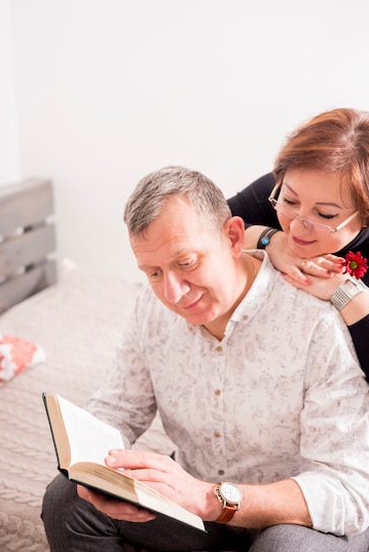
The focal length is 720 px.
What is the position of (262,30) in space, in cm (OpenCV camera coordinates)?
(29, -92, 273)

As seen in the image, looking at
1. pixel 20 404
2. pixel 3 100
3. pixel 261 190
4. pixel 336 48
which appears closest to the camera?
pixel 261 190

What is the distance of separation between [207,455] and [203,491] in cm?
22

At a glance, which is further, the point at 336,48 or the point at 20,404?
the point at 336,48

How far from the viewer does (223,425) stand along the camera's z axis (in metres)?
1.44

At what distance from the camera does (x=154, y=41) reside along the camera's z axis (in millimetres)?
2934

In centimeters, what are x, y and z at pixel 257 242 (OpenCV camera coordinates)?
(16, -7, 159)

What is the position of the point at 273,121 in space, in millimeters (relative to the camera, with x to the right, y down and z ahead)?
(348, -600, 2830)

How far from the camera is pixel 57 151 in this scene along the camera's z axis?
3.26m

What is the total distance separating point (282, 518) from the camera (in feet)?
4.23

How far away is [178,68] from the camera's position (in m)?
2.93

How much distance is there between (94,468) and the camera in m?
1.11

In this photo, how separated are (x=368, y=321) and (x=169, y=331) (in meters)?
0.41

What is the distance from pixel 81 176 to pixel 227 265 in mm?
1978

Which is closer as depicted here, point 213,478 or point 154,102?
point 213,478

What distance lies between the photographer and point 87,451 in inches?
46.6

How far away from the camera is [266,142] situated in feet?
9.40

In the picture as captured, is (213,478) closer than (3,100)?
Yes

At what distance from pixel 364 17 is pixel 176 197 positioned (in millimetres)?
1610

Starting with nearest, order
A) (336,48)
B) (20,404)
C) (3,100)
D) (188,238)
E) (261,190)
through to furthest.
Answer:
(188,238) < (261,190) < (20,404) < (336,48) < (3,100)

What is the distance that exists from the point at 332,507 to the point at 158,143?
6.75 ft

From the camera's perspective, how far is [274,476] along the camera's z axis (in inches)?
57.3

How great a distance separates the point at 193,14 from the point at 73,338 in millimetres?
1331
